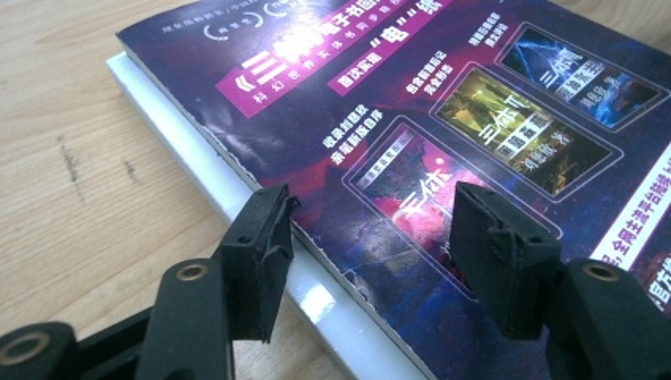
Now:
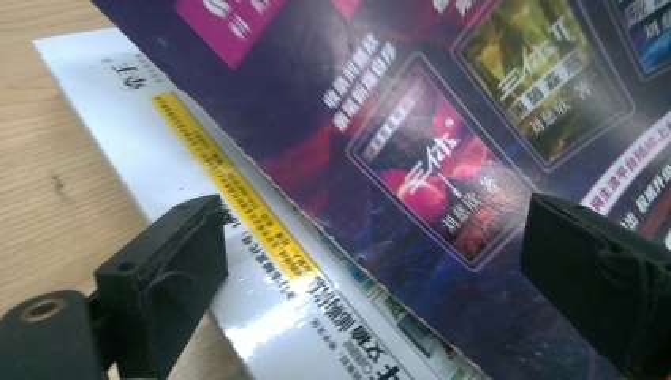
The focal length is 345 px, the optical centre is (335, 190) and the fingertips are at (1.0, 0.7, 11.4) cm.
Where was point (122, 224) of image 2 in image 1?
[184, 198]
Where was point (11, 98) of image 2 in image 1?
[85, 101]
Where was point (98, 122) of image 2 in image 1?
[160, 116]
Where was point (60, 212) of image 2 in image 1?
[134, 192]
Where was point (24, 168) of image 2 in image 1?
[102, 158]
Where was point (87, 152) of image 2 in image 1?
[149, 141]
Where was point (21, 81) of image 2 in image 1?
[91, 85]
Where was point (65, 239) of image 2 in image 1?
[141, 214]
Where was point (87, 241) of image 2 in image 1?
[158, 214]
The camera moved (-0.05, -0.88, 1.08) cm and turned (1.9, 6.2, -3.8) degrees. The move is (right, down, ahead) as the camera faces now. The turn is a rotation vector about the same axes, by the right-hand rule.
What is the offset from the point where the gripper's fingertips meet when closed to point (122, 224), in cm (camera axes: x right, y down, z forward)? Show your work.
In image 1: (184, 198)
Lens distortion: small
Without the rotation = (184, 198) rotated by (-1.9, -6.2, 3.8) degrees = (136, 198)
Parallax in y = 198 − 224 = -26 px
Pixels from centre = 198 − 190 = 8 px
Depth = (focal length × move down − pixels from centre × move ahead) / parallax = (345 × (-0.88) − 8 × 1.08) / (-26) = (-303.6 − 8.64) / (-26) = -312.24 / (-26) = 12.0 cm
Right of the camera = (x − centre x) × depth / focal length = (122 − 335) × 12.0 / 345 = -7.4 cm
Down from the camera = (y − centre y) × depth / focal length = (224 − 190) × 12.0 / 345 = 1.2 cm
Offset = (right, down, depth) − fingertips = (-7.4, 1.2, 12.0) − (1.0, 0.7, 11.4) = (-8.4, 0.5, 0.6) cm
Is that point where the fingertips would close? no
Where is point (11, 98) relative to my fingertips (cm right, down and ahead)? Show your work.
In image 1: (85, 101)
Lens distortion: small
Without the rotation = (85, 101) rotated by (-1.9, -6.2, 3.8) degrees = (33, 87)
Parallax in x = 33 − 11 = 22 px
Pixels from centre = 33 − 335 = -302 px
Depth = (focal length × move right − pixels from centre × move ahead) / parallax = (345 × (-0.05) − (-302) × 1.08) / 22 = (-17.25 − (-326.16)) / 22 = 308.91 / 22 = 14.0 cm
Right of the camera ≈ -13.3 cm
Down from the camera ≈ -3.7 cm
Offset = (right, down, depth) − fingertips = (-13.3, -3.7, 14.0) − (1.0, 0.7, 11.4) = (-14.3, -4.4, 2.6) cm
Is that point where the fingertips would close? no
